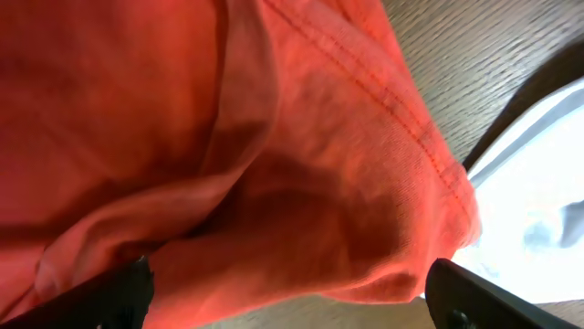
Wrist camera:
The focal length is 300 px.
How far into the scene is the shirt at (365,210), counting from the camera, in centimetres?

~14.1cm

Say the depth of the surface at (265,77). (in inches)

~5.0in

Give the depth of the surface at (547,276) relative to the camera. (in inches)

~6.3in

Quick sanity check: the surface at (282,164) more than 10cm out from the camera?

yep

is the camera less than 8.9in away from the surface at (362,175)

yep

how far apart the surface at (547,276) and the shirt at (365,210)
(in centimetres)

~11.2cm

